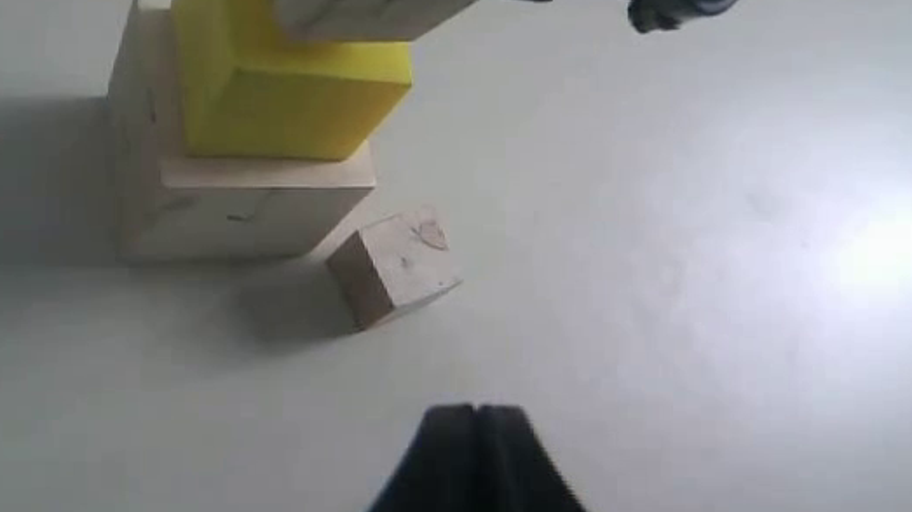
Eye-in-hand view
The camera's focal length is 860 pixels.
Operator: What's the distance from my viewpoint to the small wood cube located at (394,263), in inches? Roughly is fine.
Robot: Its depth is about 15 in.
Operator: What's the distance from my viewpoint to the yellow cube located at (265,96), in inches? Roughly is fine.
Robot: Its depth is about 11 in.
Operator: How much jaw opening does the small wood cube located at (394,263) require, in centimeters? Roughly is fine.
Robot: My estimate is 5 cm.
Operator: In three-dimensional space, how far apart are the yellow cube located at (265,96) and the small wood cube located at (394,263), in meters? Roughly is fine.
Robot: I'd say 0.12 m.
